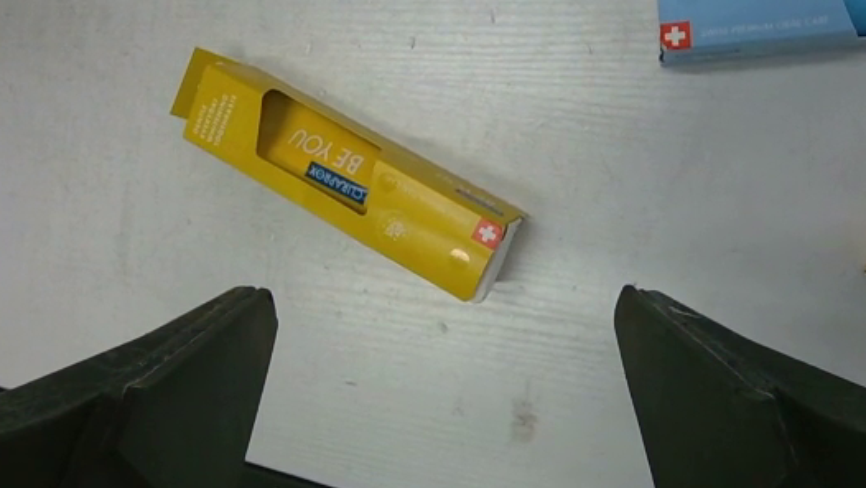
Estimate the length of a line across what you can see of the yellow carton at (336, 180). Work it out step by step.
Real size: about 4.5 cm
Edge pixels: (318, 214), (365, 127)
Size in the image = sqrt((365 - 318)^2 + (214 - 127)^2) = 99 px
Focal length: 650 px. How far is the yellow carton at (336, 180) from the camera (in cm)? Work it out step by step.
Depth = focal length * real size / size in the image = 650 * 4.5 / 99 = 29.5 cm
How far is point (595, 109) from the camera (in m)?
0.275
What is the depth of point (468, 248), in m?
0.260
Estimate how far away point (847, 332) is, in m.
0.251
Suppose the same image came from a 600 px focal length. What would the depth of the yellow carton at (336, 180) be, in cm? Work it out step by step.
Depth = focal length * real size / size in the image = 600 * 4.5 / 99 = 27.3 cm
